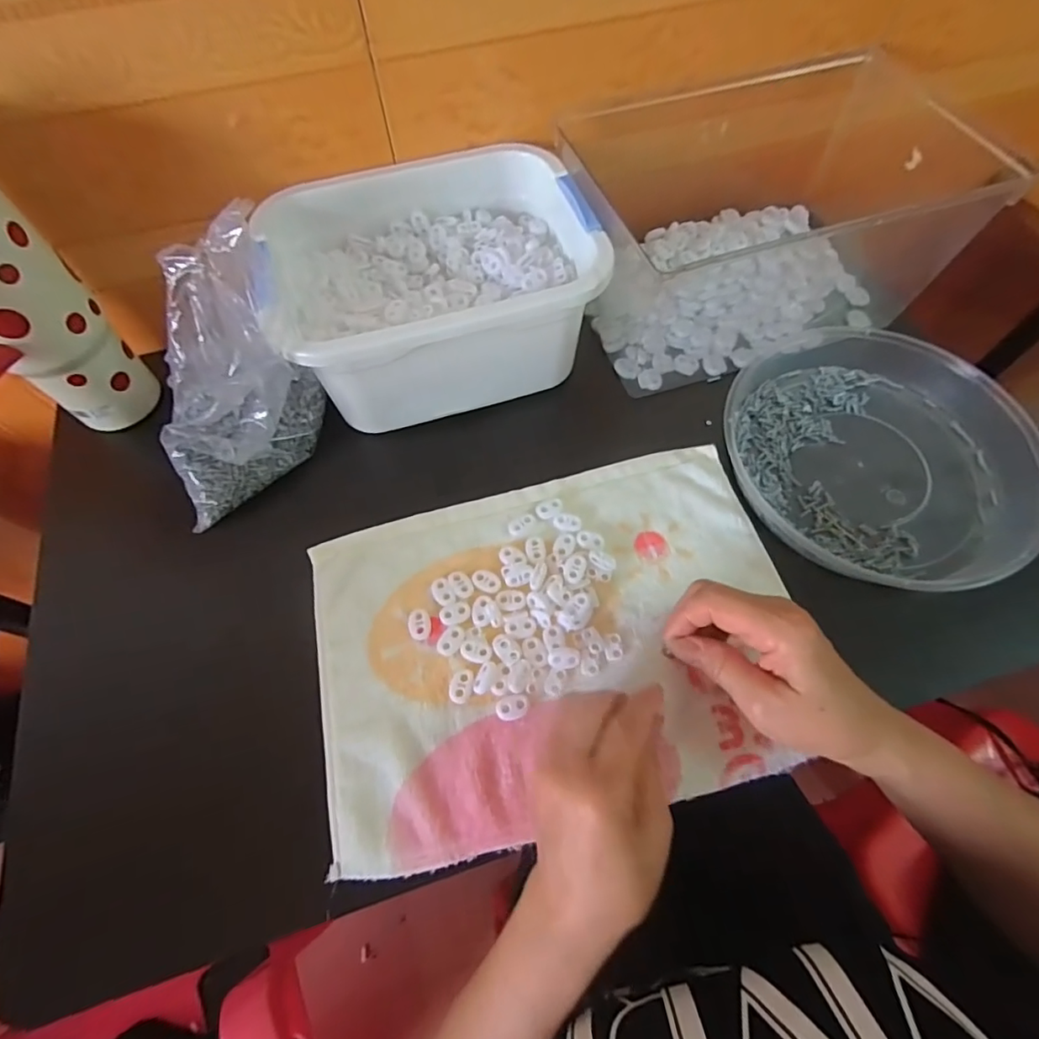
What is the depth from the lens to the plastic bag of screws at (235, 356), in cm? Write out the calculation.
Opposite edges: (164, 249), (261, 492)
Real size parallel to the image plane ~ 19.3 cm
Size in the image = sqrt((261 - 164)**2 + (492 - 249)**2) = 262 px
Focal length ~ 520 px
Distance from the camera = focal length * real size / size in the image = 520 * 19.3 / 262 = 38.3 cm
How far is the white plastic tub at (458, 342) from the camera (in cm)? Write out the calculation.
Opposite edges: (281, 328), (610, 241)
Real size parallel to the image plane ~ 28.4 cm
Size in the image = sqrt((610 - 281)**2 + (328 - 241)**2) = 340 px
Distance from the camera = focal length * real size / size in the image = 520 * 28.4 / 340 = 43.4 cm
